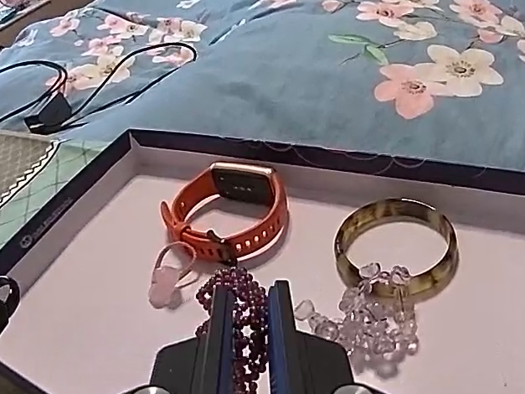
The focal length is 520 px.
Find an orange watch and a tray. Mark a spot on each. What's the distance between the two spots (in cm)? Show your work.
Orange watch: at (240, 183), depth ~ 29.8 cm
Tray: at (510, 334), depth ~ 19.5 cm
Difference in the image plane ~ 13.4 cm
Depth difference = 29.8 - 19.5 = 10.3 cm
Distance = sqrt(difference in the image plane**2 + depth difference**2) = sqrt(13.4**2 + 10.3**2) = 16.9 cm
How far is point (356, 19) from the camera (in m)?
0.60
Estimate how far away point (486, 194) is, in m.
0.24
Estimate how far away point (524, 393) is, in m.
0.17
